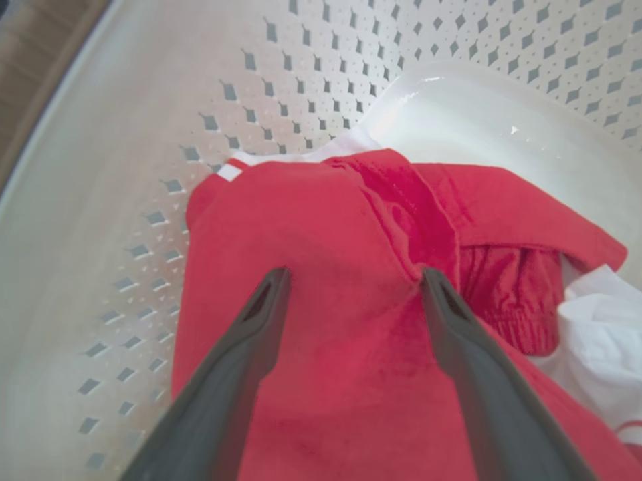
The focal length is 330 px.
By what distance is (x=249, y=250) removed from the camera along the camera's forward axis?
0.12 metres

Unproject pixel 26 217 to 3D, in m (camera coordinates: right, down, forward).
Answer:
(-0.076, -0.006, 0.091)

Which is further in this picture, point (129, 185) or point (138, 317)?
point (138, 317)

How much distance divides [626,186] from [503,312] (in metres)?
0.12

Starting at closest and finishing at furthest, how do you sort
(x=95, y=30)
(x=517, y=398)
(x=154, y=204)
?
(x=517, y=398), (x=95, y=30), (x=154, y=204)

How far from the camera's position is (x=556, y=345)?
0.378 ft

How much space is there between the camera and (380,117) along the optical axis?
0.21 meters

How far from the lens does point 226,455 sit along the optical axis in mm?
63

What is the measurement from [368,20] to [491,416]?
0.558 feet

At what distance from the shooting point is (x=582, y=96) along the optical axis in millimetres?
153

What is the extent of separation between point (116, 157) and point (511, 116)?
0.20m

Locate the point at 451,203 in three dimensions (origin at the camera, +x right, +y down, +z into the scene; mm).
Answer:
(57, -16, 139)

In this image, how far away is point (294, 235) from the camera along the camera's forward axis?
0.359ft

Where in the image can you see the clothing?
(335, 220)

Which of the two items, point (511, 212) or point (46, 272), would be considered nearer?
point (46, 272)

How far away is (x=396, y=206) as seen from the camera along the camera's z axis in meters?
0.14

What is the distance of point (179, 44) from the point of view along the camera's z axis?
0.328 ft

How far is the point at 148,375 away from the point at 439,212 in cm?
14.5
